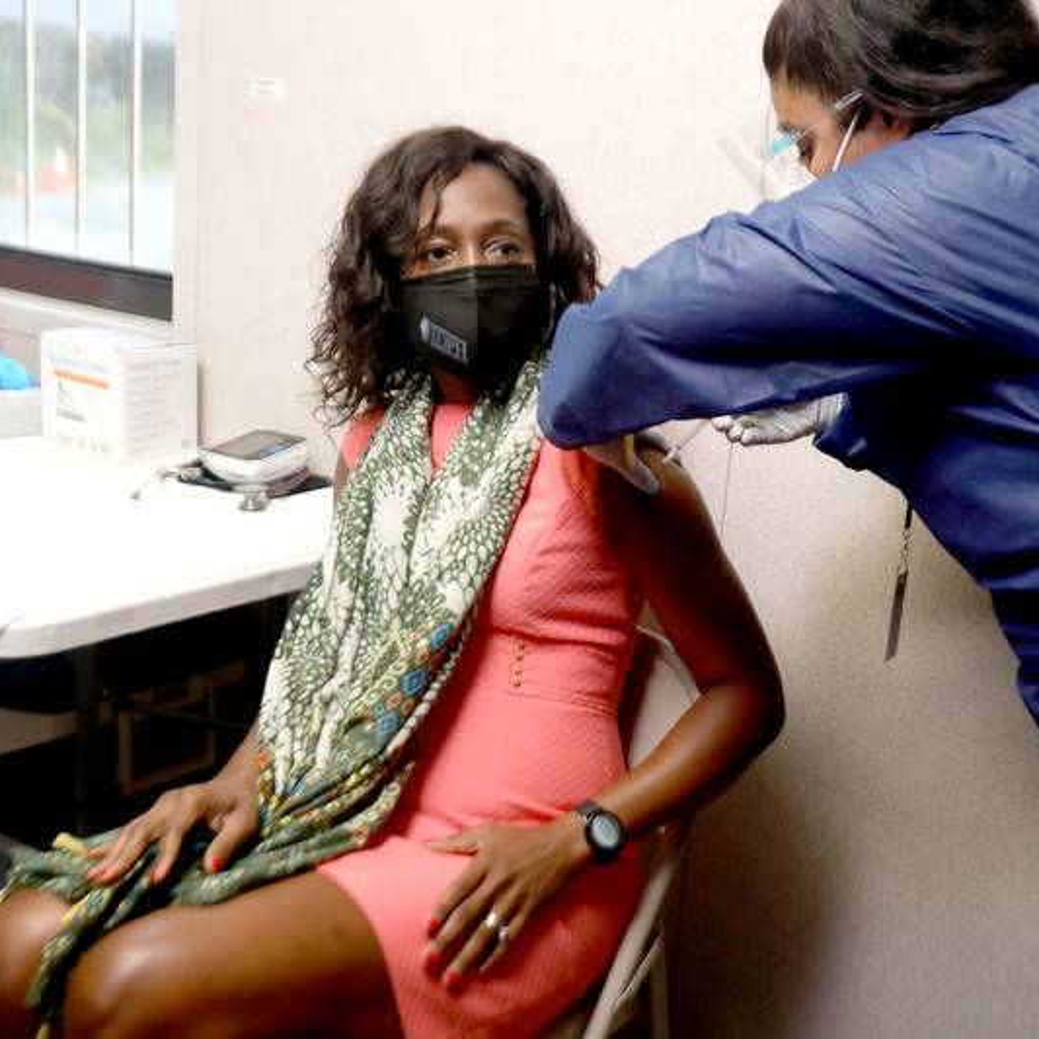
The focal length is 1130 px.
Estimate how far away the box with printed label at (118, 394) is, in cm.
190.0
